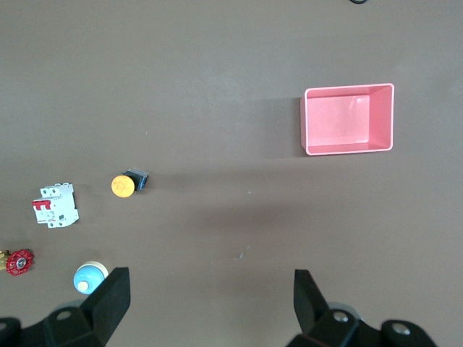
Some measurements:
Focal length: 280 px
<question>Is the yellow button near <123, 186> small enough across to fit a 6cm opening? Reply YES or NO.</question>
<answer>YES.</answer>
<question>What's the camera's distance to the yellow button near <123, 186>? Report lengths in cm. Number only.</question>
<answer>47.8</answer>
<question>Guess how far the pink box near <346, 119> is from the lens. Report lengths in cm. Number only.</question>
<answer>52.5</answer>
